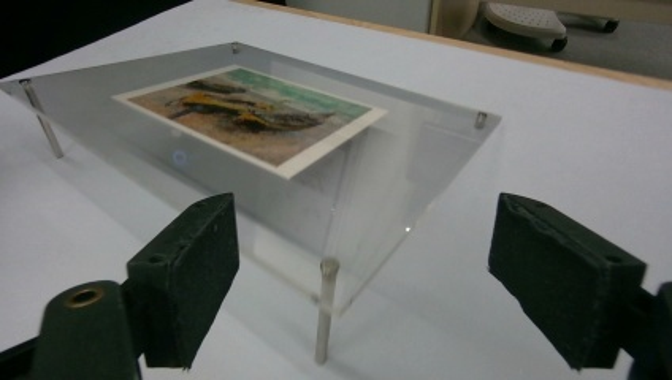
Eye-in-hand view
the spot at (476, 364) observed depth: 7 inches
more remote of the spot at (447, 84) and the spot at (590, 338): the spot at (447, 84)
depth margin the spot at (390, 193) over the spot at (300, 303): 2 inches
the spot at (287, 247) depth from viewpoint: 9 inches
